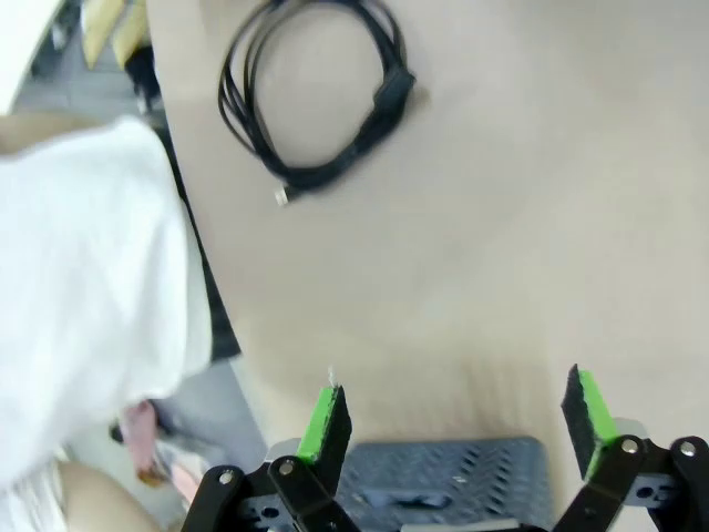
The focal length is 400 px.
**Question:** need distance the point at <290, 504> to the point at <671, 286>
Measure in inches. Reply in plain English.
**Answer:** They're about 11.0 in apart.

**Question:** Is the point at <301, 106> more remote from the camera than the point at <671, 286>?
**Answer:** Yes

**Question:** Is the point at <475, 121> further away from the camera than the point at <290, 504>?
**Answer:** Yes

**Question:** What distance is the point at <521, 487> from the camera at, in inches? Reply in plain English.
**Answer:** About 9.5 in.

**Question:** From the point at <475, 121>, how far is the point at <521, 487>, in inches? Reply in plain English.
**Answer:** That's roughly 10.3 in.

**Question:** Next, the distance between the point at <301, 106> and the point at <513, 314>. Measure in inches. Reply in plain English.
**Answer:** Around 9.5 in, point to point.

